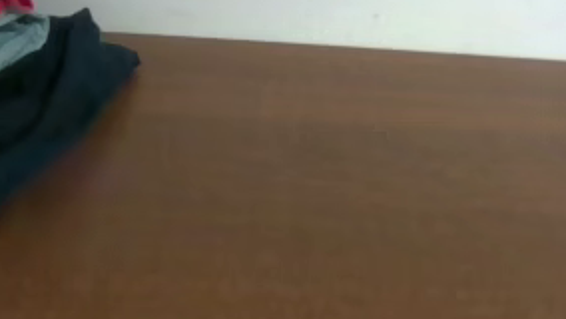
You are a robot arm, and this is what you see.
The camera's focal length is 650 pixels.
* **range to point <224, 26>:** 61.6 cm
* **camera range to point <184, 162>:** 44.0 cm
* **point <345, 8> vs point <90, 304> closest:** Point <90, 304>
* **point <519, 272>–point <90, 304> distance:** 23.7 cm
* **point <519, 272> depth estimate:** 37.7 cm
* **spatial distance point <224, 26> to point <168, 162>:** 22.1 cm
